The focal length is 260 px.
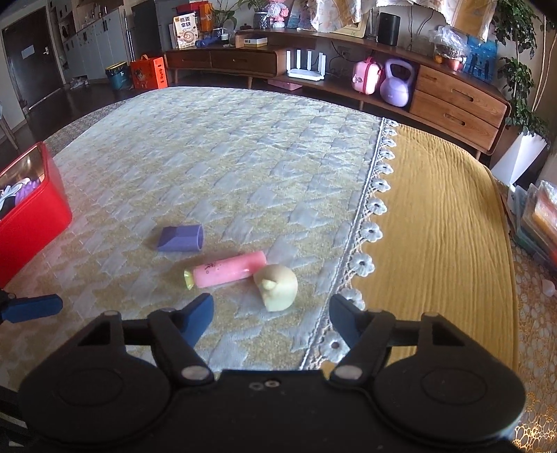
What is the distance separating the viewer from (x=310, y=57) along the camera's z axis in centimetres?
135.4

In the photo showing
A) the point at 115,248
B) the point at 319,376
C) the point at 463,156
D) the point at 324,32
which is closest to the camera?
the point at 319,376

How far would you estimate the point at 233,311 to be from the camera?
0.562 ft

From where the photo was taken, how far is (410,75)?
102.2 centimetres

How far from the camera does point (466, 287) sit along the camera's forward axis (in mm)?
176

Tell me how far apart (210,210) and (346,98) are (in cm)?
159.3

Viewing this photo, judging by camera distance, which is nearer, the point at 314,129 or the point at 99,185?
the point at 99,185

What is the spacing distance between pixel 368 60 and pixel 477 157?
2.614ft

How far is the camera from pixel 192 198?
9.55 inches

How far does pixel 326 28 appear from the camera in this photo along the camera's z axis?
118.9 cm

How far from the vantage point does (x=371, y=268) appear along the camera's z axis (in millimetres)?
190

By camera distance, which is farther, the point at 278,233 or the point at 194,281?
the point at 278,233

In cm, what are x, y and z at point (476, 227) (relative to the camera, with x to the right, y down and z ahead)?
(22.0, -1.1, 21.7)

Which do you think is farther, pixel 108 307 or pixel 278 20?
pixel 278 20

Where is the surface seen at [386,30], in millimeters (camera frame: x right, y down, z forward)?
(656, -1201, 1026)

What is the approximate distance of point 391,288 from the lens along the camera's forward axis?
0.588 feet

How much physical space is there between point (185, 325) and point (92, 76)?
4.256 meters

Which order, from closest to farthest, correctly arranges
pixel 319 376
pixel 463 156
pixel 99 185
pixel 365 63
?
pixel 319 376 < pixel 99 185 < pixel 463 156 < pixel 365 63

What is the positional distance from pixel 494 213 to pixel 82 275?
45.0 cm

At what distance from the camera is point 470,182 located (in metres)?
0.264

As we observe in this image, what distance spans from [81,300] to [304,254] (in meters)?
0.193

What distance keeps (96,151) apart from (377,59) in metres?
1.449

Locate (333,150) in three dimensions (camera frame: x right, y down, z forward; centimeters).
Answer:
(7.1, -10.4, 29.0)
